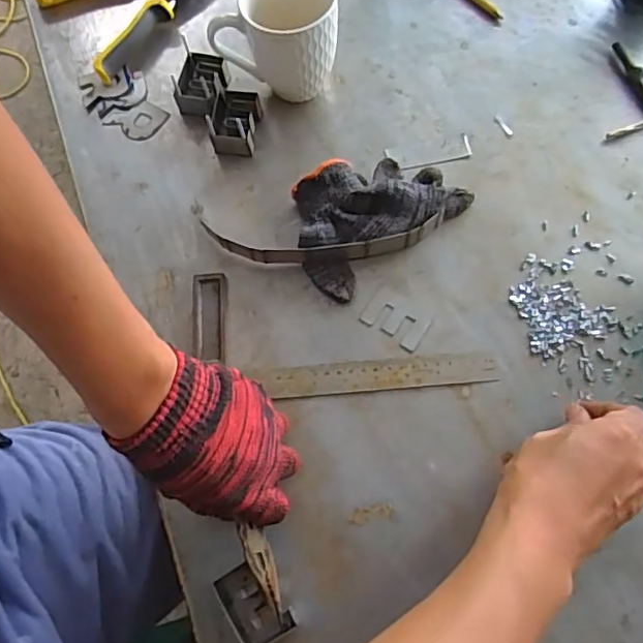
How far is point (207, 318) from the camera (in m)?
0.501
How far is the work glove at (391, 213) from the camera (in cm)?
51.4
